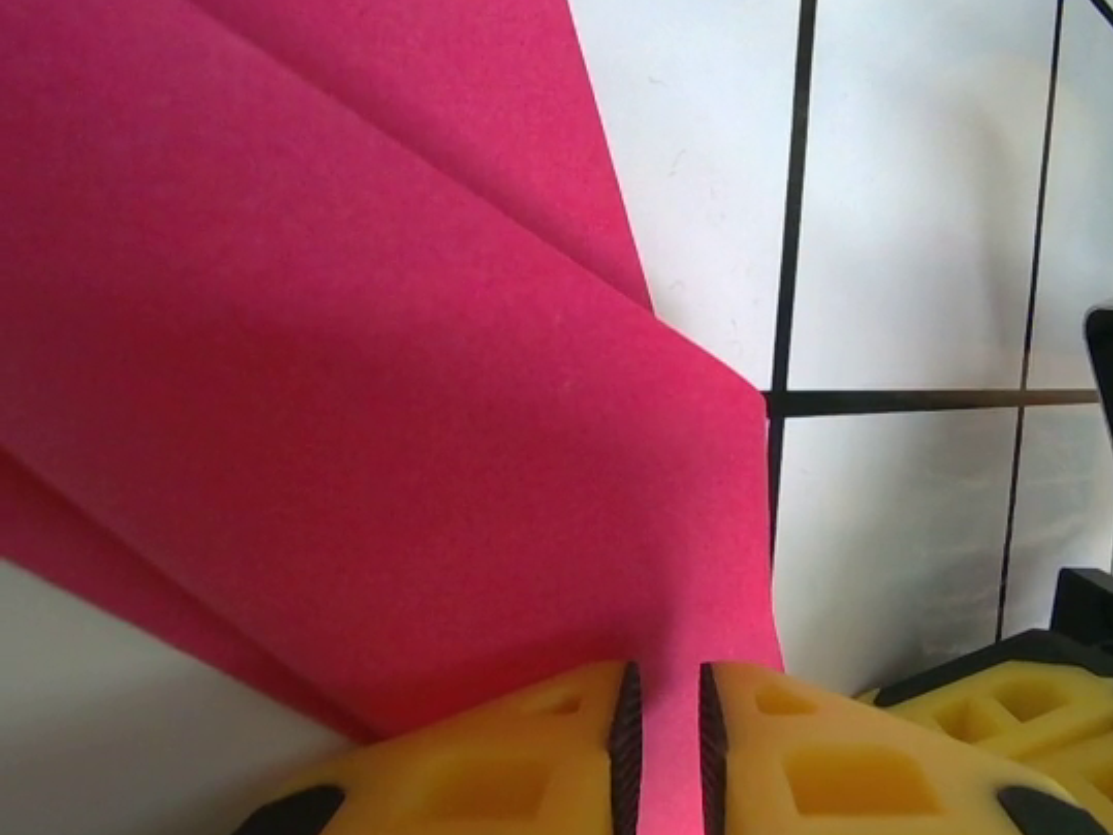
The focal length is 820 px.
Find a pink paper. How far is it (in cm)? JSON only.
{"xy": [424, 457], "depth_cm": 7.0}
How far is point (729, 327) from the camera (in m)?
0.109
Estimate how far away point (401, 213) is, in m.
0.066
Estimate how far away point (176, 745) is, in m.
0.064
